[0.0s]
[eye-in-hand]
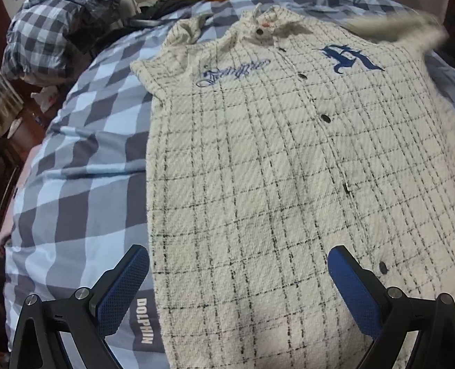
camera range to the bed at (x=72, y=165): 31 cm.
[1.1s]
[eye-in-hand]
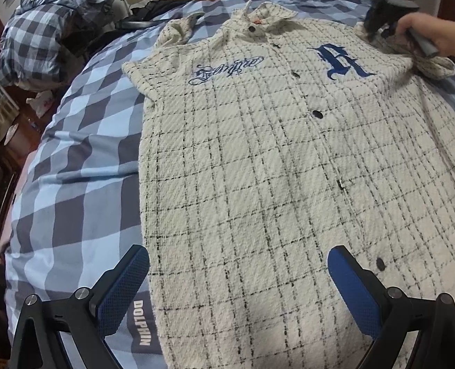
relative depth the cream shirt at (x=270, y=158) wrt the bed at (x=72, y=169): -7 cm.
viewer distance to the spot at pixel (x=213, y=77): 33 cm.
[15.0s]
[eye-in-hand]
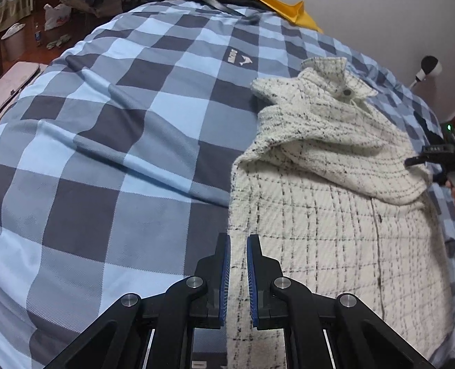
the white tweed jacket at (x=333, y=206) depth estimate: 26 cm.
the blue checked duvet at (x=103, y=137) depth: 22 cm.
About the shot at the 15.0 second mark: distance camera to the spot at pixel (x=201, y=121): 28 cm.
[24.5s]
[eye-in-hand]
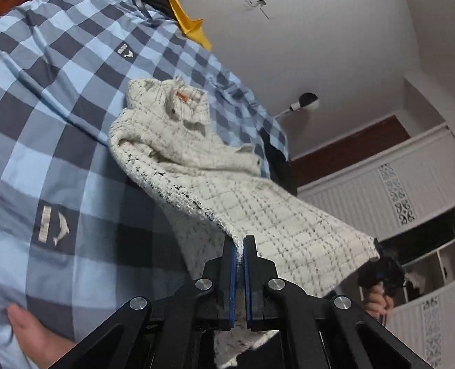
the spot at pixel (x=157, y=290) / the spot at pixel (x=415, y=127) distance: 375 cm.
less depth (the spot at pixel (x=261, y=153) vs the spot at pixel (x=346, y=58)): The spot at pixel (x=261, y=153).
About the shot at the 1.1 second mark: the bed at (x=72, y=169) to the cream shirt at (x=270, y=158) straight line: 33 cm.
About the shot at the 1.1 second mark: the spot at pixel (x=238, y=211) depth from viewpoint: 22 cm.
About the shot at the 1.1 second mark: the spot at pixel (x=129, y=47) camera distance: 54 cm.
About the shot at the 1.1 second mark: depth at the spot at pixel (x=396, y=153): 21 cm.
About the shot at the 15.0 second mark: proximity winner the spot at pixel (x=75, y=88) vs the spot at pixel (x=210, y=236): The spot at pixel (x=210, y=236).
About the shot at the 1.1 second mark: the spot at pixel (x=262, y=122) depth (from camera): 26 cm.
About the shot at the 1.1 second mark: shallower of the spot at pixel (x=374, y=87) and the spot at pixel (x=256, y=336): The spot at pixel (x=256, y=336).
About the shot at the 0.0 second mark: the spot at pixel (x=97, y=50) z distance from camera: 66 cm.
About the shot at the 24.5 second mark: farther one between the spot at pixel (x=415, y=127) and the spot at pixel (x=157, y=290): The spot at pixel (x=415, y=127).
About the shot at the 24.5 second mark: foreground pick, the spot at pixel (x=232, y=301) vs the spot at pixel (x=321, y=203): The spot at pixel (x=232, y=301).
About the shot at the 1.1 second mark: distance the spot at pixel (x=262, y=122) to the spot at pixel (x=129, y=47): 58 cm.
